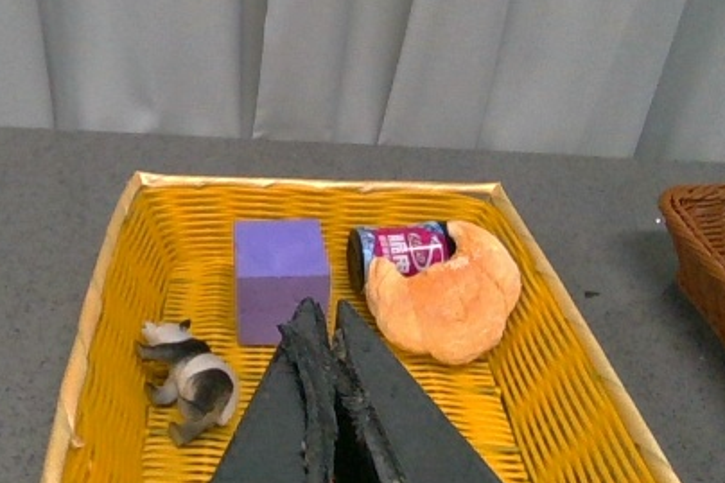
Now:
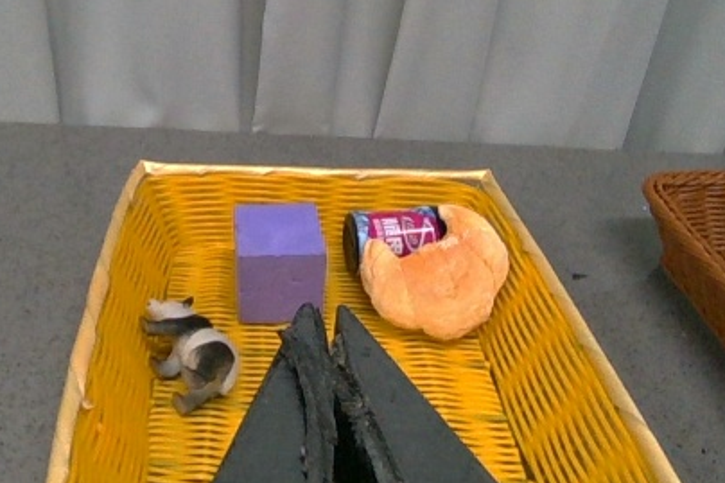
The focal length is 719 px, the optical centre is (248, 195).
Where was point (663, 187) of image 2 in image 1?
[680, 202]
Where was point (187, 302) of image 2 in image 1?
[184, 324]
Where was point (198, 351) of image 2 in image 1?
[195, 379]
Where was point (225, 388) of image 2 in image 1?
[223, 419]
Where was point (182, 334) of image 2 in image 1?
[178, 360]
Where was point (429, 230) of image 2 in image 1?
[437, 247]
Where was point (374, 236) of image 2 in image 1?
[379, 254]
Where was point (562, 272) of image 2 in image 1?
[574, 289]
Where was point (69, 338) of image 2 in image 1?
[60, 360]
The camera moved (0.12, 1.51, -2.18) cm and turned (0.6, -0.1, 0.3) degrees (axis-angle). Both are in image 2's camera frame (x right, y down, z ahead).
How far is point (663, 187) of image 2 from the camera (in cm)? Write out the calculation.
Same point in image 1: (680, 202)
Lens distortion: small
With the camera's turn undone = (680, 202) rotated by (-0.6, 0.1, -0.3) degrees = (682, 207)
Shift in y = 207 - 187 = 20 px
Pixels from centre = 207 - 195 = 12 px
Depth = (focal length * move down - pixels from centre * move ahead) / shift = (719 * 1.51 - 12 * (-2.18)) / 20 = (1085.69 - (-26.16)) / 20 = 1111.85 / 20 = 55.6 cm
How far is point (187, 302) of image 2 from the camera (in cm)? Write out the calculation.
Same point in image 1: (184, 324)
Lens distortion: small
With the camera's turn undone = (184, 324) rotated by (-0.6, 0.1, -0.3) degrees = (186, 332)
Shift in y = 332 - 302 = 30 px
Pixels from centre = 332 - 195 = 137 px
Depth = (focal length * move down - pixels from centre * move ahead) / shift = (719 * 1.51 - 137 * (-2.18)) / 30 = (1085.69 - (-298.66)) / 30 = 1384.35 / 30 = 46.1 cm
